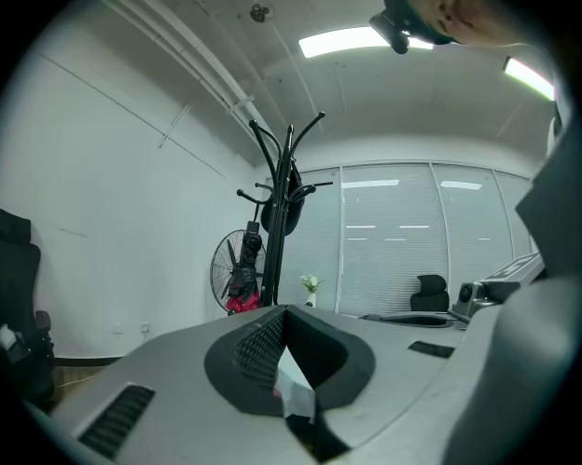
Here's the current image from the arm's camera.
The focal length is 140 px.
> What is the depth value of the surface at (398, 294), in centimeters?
The estimated depth of the surface at (398, 294) from the camera is 114.2 centimeters.
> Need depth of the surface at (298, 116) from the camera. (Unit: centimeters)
Relative to the camera, the surface at (298, 116) sits at a depth of 194.4 centimeters.
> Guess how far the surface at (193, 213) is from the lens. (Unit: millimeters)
The range from the camera to the surface at (193, 213) is 1382 millimeters.
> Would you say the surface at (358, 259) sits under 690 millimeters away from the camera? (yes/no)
no
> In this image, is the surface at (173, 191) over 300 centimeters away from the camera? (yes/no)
no
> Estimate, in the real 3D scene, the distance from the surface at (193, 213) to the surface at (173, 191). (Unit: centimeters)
The Euclidean distance from the surface at (193, 213) to the surface at (173, 191) measures 33.3 centimeters.
